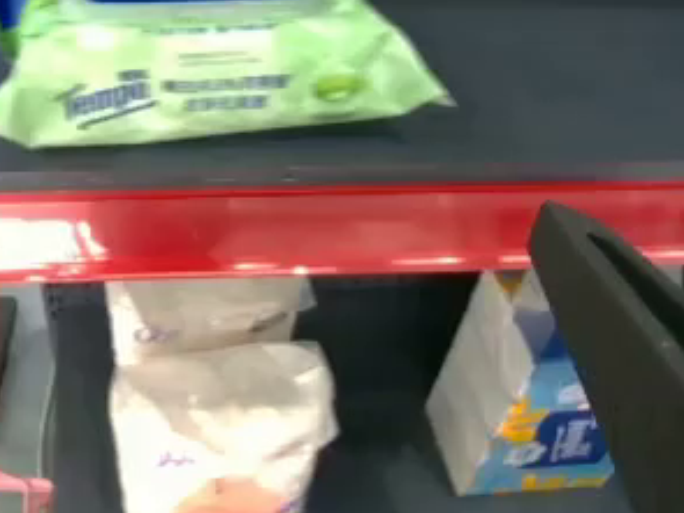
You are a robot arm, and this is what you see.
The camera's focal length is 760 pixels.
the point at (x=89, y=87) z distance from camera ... 291 millimeters
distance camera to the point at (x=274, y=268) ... 325 millimeters
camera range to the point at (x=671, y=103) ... 414 millimeters
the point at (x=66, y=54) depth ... 282 millimeters
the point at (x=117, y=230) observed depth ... 302 millimeters
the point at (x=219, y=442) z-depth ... 534 millimeters
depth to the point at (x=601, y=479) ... 735 millimeters
